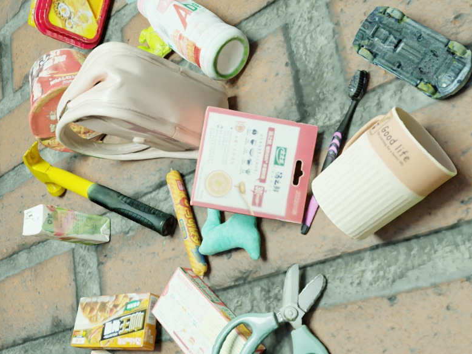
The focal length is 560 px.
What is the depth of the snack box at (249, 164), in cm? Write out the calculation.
Edge pixels: (197, 154), (310, 175)
Actual size ≈ 13.1 cm
Size in the image = √((310 − 197)² + (175 − 154)²) = 115 px
Distance from the camera = focal length × actual size ÷ size in the image = 560 × 13.1 ÷ 115 = 63.8 cm
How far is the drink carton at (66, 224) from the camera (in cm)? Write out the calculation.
Edge pixels: (23, 218), (110, 230)
Actual size ≈ 13.2 cm
Size in the image = √((110 − 23)² + (230 − 218)²) = 88 px
Distance from the camera = focal length × actual size ÷ size in the image = 560 × 13.2 ÷ 88 = 84.0 cm
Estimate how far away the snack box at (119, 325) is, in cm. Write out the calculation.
Edge pixels: (75, 321), (156, 321)
Actual size ≈ 11.6 cm
Size in the image = 156 − 75 = 81 px
Distance from the camera = focal length × actual size ÷ size in the image = 560 × 11.6 ÷ 81 = 80.2 cm
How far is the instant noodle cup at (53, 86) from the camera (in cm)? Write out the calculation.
Edge pixels: (66, 48), (66, 152)
Actual size ≈ 16.3 cm
Size in the image = 152 − 48 = 104 px
Distance from the camera = focal length × actual size ÷ size in the image = 560 × 16.3 ÷ 104 = 87.8 cm
